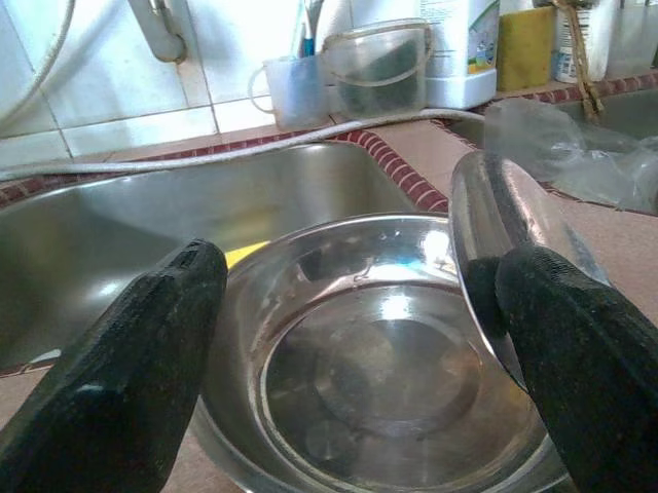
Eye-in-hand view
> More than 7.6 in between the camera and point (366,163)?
yes
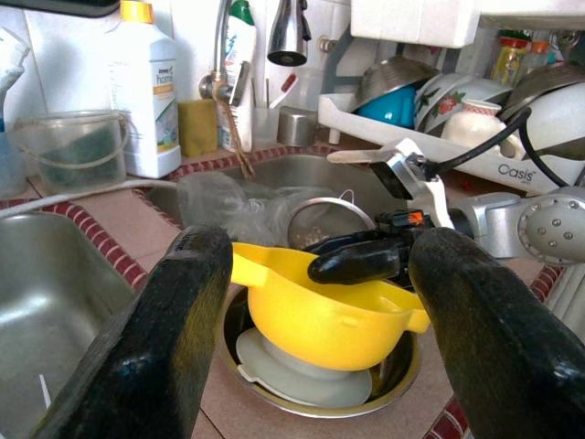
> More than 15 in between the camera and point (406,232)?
no
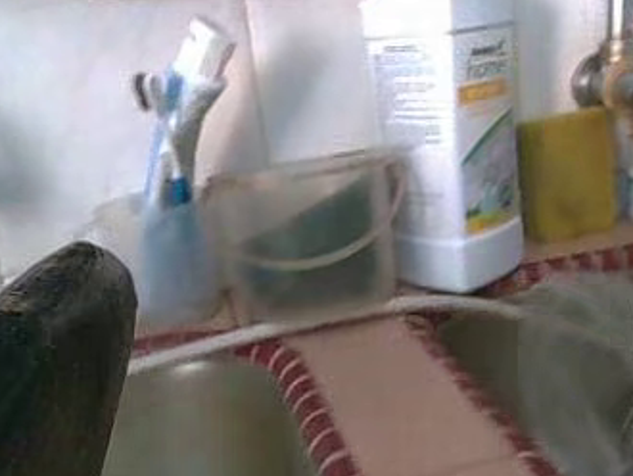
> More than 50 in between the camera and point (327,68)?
no
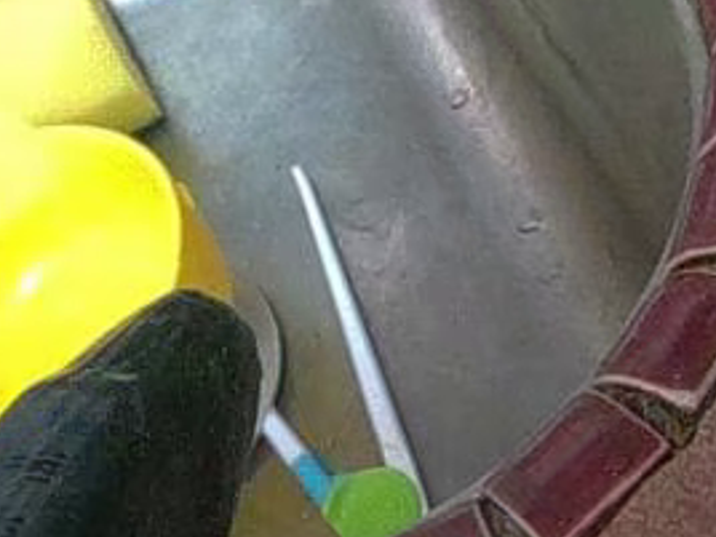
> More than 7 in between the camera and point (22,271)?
yes
